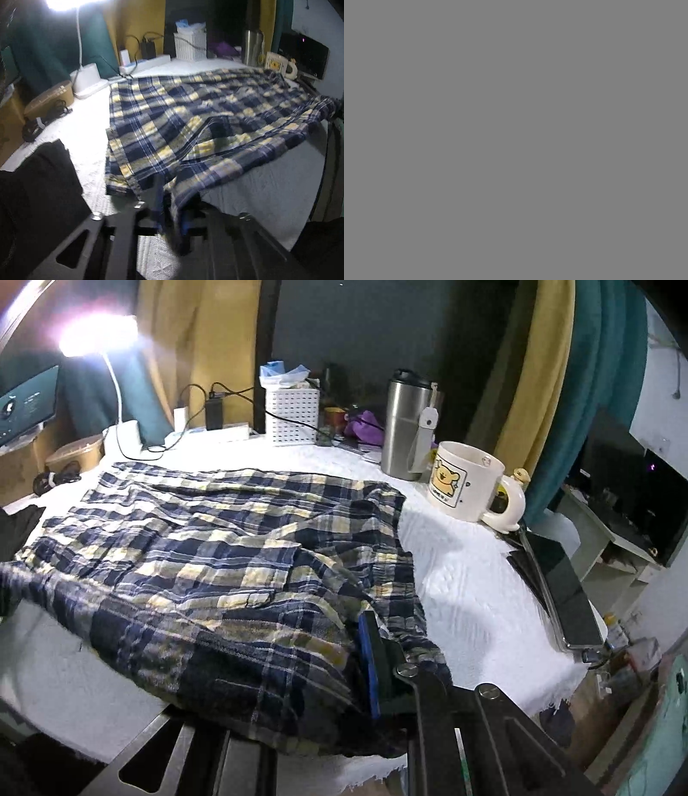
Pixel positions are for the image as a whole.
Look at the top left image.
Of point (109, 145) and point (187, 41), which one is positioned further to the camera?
point (187, 41)

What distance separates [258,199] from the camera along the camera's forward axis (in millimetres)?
115

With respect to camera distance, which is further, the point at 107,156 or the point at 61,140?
the point at 61,140

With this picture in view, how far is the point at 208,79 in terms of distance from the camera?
29.4cm

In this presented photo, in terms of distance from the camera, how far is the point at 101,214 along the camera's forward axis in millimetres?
64

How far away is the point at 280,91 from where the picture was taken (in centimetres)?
23.9

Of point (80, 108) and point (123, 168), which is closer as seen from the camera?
point (123, 168)

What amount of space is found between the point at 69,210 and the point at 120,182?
0.238 feet

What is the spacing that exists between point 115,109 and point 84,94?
0.541ft

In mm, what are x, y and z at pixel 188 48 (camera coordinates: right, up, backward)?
(59, 329, -419)

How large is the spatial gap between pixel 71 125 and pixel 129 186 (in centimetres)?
20.5

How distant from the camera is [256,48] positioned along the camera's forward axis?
360 mm

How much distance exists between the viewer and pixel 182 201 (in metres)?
0.09

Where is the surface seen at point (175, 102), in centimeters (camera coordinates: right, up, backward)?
(0.7, 6.7, -24.1)

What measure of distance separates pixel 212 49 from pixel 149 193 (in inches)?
23.86

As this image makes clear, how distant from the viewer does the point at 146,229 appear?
0.06 meters

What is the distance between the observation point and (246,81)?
0.29 m
